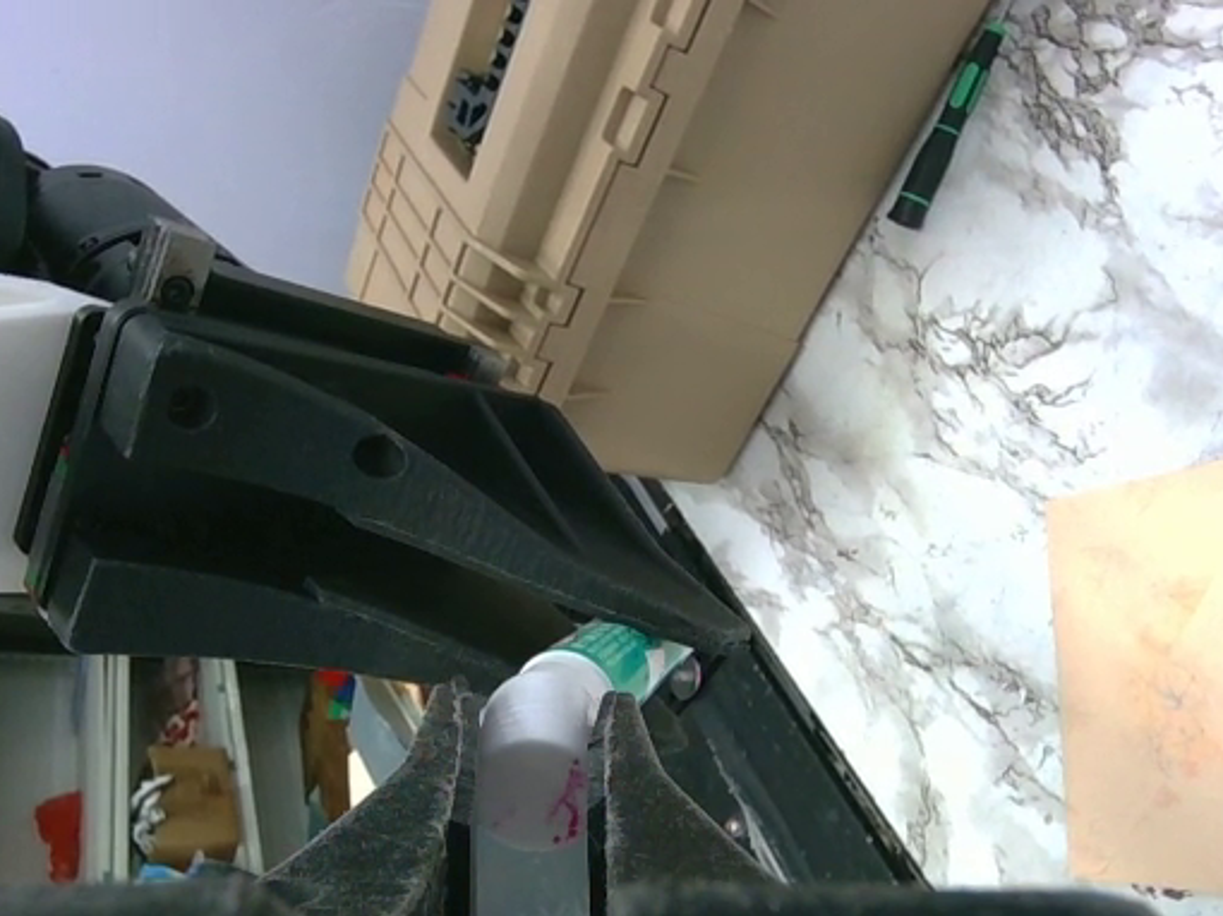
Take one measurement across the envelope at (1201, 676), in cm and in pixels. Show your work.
True size ≈ 16.1 cm
Endpoints: (1201, 466), (1201, 890)
Size in the image = 890 - 466 = 424 px
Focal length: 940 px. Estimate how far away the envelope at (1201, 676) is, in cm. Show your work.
Depth = focal length × true size / size in the image = 940 × 16.1 / 424 = 35.7 cm
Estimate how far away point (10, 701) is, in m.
2.668
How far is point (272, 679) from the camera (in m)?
3.174
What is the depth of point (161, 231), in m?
0.156
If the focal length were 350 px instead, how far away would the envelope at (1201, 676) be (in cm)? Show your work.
Depth = focal length × true size / size in the image = 350 × 16.1 / 424 = 13.3 cm
